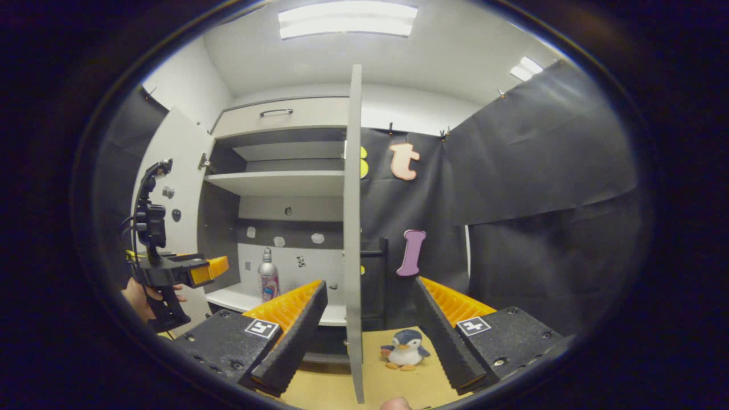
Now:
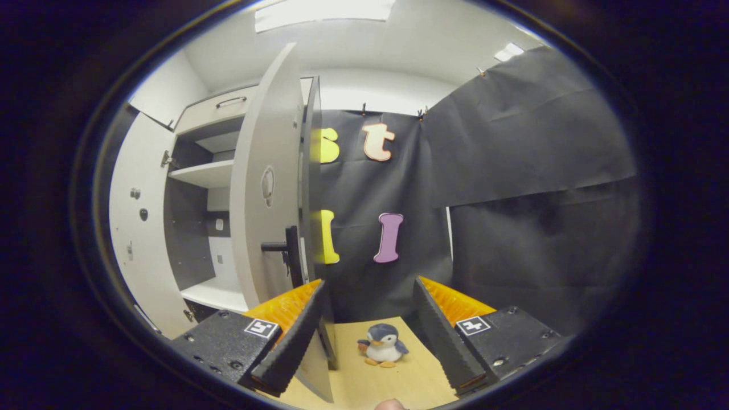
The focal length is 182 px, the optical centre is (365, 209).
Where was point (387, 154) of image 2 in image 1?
[413, 173]
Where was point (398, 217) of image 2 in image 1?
[422, 234]
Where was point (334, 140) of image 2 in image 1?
[363, 158]
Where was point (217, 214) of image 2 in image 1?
[249, 222]
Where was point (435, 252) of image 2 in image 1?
[454, 267]
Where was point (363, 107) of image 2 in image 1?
[390, 126]
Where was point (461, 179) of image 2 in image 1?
[481, 198]
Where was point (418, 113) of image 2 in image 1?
[440, 133]
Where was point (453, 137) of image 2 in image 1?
[474, 159]
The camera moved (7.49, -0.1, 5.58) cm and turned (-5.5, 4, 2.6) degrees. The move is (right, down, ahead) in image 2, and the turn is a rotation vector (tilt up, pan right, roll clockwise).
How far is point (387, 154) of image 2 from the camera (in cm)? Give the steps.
Same point in image 1: (413, 173)
Lens distortion: too large to triangulate
Estimated depth ≈ 98.5 cm
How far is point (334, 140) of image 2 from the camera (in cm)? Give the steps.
Same point in image 1: (363, 158)
Lens distortion: too large to triangulate
Estimated depth ≈ 95.5 cm
